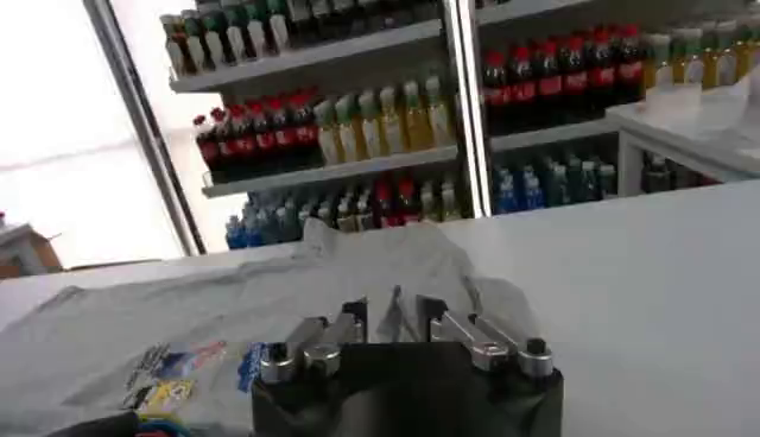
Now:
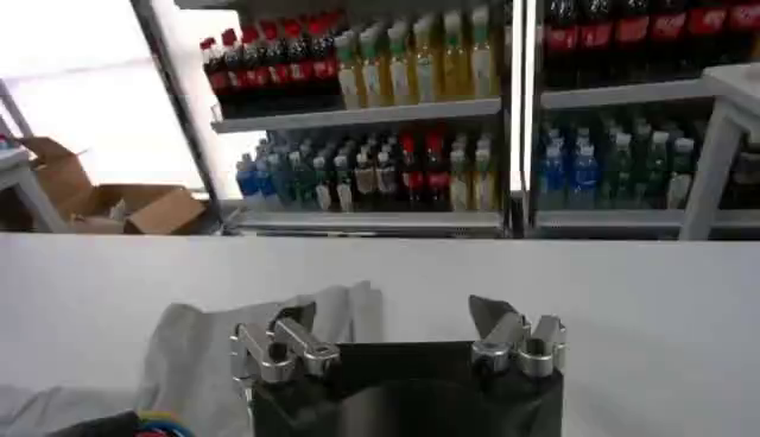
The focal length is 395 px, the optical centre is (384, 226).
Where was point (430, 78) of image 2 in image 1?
[397, 134]
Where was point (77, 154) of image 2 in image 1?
[50, 238]
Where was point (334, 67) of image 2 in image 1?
[314, 131]
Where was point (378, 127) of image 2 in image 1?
[354, 181]
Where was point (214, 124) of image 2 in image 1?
[205, 189]
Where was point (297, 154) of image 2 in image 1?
[283, 210]
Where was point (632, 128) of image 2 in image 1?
[565, 161]
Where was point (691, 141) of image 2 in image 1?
[612, 166]
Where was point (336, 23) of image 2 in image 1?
[313, 96]
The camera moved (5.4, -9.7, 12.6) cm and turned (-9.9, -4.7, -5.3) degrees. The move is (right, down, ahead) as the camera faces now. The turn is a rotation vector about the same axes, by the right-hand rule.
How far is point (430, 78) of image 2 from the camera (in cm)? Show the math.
Same point in image 1: (397, 134)
Lens distortion: small
Corrected for the turn = (397, 134) rotated by (9.9, 4.7, 5.3) degrees = (444, 61)
Disparity in y = 61 - 78 = -17 px
Pixels from centre = 61 - 226 = -165 px
Depth = (focal length * move down - pixels from centre * move ahead) / disparity = (395 * (-9.7) - (-165) * 12.6) / (-17) = (-3831.5 - (-2079)) / (-17) = -1752.5 / (-17) = 103.1 cm
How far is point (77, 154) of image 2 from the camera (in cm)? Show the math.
Same point in image 1: (50, 238)
Lens distortion: small
Corrected for the turn = (50, 238) rotated by (9.9, 4.7, 5.3) degrees = (101, 143)
Disparity in x = 101 - 77 = 24 px
Pixels from centre = 101 - 384 = -283 px
Depth = (focal length * move right - pixels from centre * move ahead) / disparity = (395 * 5.4 - (-283) * 12.6) / 24 = (2133 - (-3565.8)) / 24 = 5698.8 / 24 = 237.5 cm
